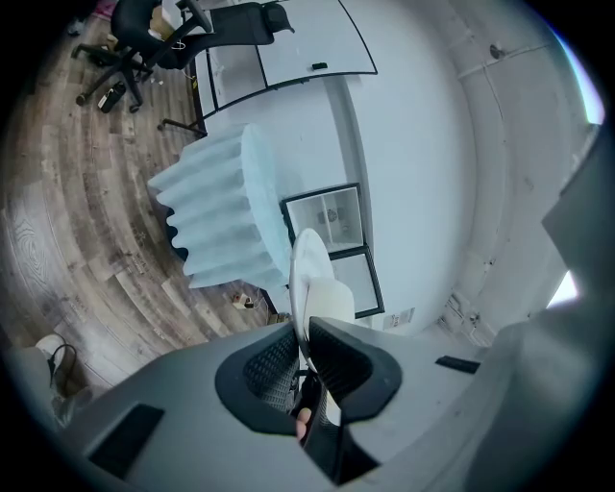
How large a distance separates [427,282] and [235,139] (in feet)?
8.196

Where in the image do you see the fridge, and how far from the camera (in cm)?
[331,226], 108.6 cm

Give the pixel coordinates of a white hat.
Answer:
(332, 296)

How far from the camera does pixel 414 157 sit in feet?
3.608

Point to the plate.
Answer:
[303,274]

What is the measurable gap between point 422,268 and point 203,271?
7.271 ft

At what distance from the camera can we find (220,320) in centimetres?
102.8

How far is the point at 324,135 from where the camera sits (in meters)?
1.125

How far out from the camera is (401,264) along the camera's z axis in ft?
5.102

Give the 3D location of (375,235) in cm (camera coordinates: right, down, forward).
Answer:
(69.4, -10.6, 141.4)

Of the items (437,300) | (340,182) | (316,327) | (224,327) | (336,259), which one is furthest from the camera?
(437,300)

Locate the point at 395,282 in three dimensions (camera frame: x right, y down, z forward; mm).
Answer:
(1116, 471, 1659)

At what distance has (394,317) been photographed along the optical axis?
1.948 meters

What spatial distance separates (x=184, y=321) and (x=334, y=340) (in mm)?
1106

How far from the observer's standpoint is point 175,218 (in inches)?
17.50

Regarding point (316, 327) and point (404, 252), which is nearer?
point (316, 327)

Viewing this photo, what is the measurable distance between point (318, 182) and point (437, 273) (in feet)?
6.615

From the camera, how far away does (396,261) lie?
5.051 ft

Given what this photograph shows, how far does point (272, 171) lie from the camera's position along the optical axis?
2.619 ft

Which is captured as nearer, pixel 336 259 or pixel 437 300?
pixel 336 259
